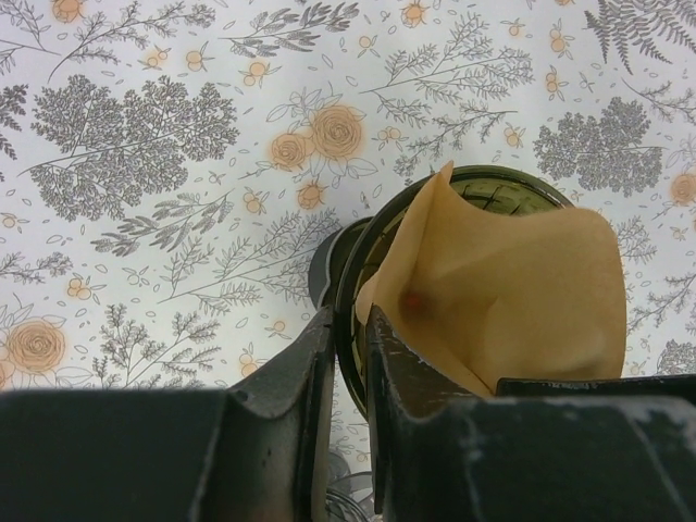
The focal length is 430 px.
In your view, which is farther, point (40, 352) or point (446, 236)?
point (40, 352)

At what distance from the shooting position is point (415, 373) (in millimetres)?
89

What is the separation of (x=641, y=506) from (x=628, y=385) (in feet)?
0.444

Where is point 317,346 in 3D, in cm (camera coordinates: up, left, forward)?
(-2.1, 0.9, 10.7)

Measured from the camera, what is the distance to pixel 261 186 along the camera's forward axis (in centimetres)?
33.6

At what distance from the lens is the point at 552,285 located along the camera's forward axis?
15.5cm

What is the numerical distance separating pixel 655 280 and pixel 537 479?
459mm

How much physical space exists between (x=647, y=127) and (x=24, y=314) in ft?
1.795

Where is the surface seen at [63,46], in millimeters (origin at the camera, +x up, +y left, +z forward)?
(158, 212, 308)

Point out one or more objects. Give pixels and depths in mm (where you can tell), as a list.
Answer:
- dark dripper [496, 179]
- coffee filter [511, 294]: 164 mm

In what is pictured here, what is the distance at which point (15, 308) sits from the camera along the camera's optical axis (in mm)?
311

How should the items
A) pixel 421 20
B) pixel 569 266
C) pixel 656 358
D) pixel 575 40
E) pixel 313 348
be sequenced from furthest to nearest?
pixel 656 358 > pixel 575 40 > pixel 421 20 > pixel 569 266 > pixel 313 348

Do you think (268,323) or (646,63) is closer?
(268,323)

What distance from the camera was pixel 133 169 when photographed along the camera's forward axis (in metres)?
0.320

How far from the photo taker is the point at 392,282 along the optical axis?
0.501ft

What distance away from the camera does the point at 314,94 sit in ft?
1.113

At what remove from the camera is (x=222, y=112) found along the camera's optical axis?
0.328 meters

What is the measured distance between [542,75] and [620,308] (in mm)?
295
